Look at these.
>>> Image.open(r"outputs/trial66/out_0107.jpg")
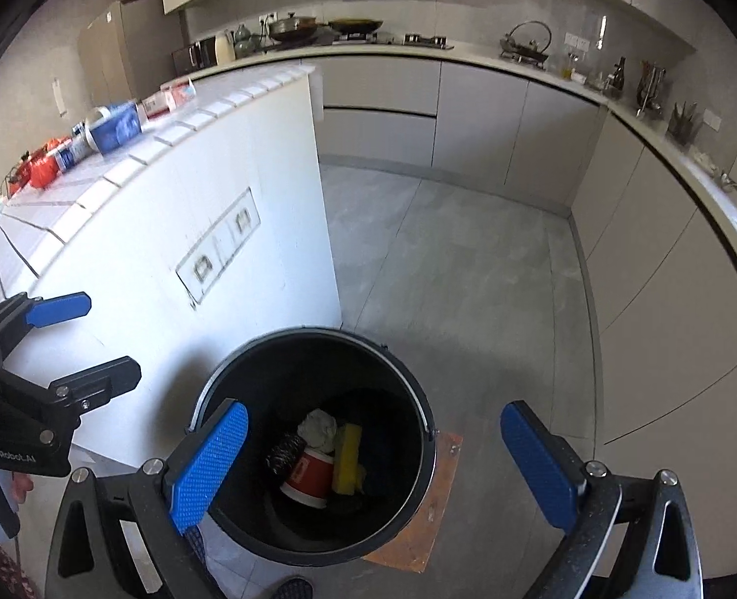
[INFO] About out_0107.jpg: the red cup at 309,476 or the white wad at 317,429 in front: the red cup
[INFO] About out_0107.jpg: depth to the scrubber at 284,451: 39.6 cm
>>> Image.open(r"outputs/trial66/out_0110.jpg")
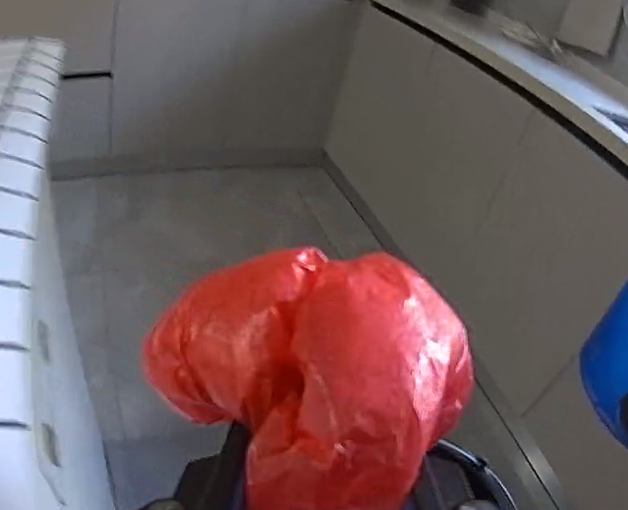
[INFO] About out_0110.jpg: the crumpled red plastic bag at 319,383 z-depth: 9.0 cm
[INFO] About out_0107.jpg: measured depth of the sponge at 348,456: 35.0 cm
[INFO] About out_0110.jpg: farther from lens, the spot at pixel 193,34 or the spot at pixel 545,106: the spot at pixel 193,34
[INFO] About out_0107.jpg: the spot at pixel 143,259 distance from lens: 26.8 cm
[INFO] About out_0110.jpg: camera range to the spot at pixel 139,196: 166.1 cm
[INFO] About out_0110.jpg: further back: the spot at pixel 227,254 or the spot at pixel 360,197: the spot at pixel 360,197
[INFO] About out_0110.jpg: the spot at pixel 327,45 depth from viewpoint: 169.2 cm
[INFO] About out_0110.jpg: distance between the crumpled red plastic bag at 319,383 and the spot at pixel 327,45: 178.9 cm
